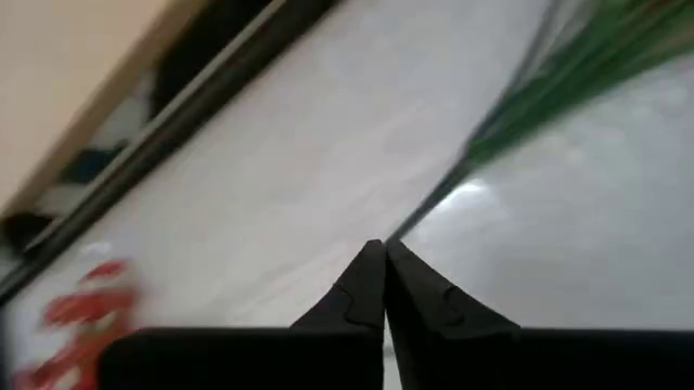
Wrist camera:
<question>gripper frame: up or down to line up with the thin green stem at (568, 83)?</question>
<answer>up</answer>
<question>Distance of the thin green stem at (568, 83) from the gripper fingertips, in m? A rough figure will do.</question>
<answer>about 0.16 m</answer>
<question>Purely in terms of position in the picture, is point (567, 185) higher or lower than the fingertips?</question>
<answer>higher</answer>
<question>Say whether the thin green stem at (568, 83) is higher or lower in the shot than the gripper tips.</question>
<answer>higher</answer>
